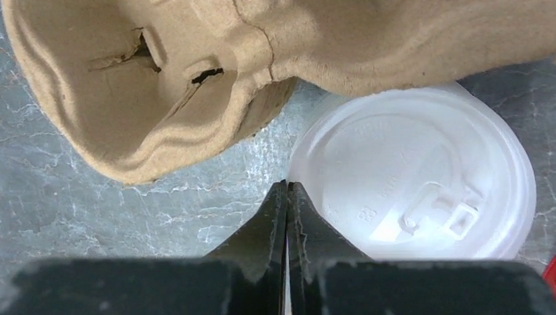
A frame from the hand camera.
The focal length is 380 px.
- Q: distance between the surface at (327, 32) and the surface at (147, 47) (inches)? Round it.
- It comes to 4 inches.
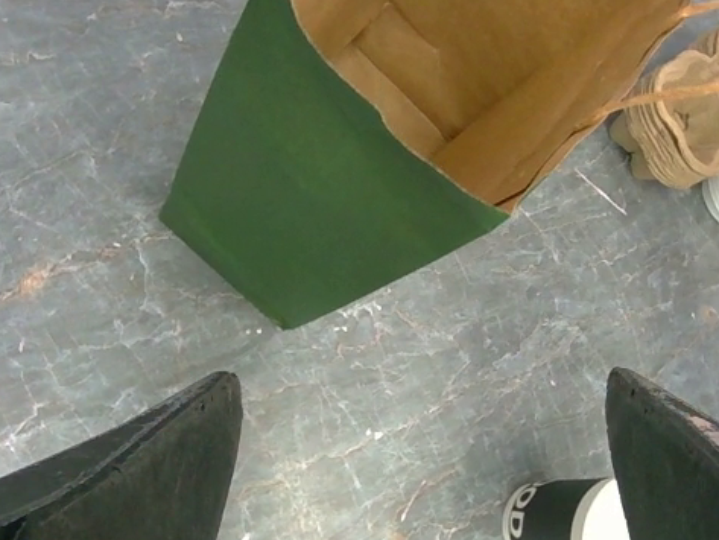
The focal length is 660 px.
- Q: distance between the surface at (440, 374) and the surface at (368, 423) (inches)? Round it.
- It comes to 3 inches.
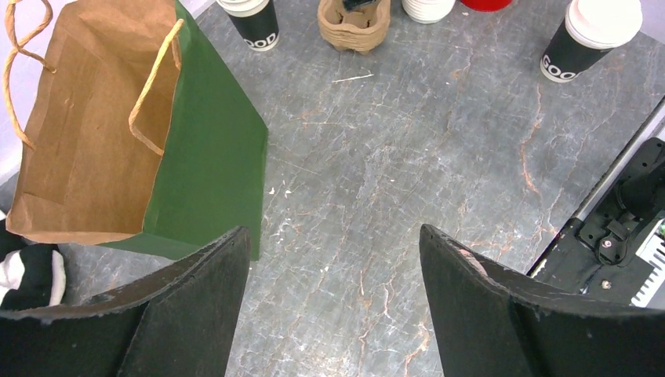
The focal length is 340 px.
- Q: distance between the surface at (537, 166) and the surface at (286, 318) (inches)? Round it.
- It comes to 17 inches.
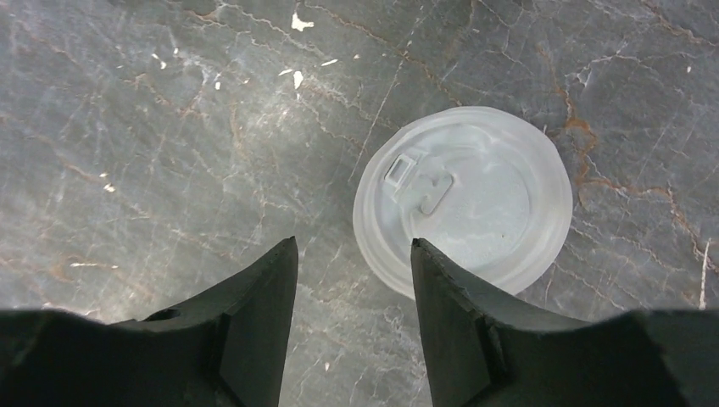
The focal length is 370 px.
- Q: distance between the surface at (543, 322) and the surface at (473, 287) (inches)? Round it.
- It comes to 1 inch.
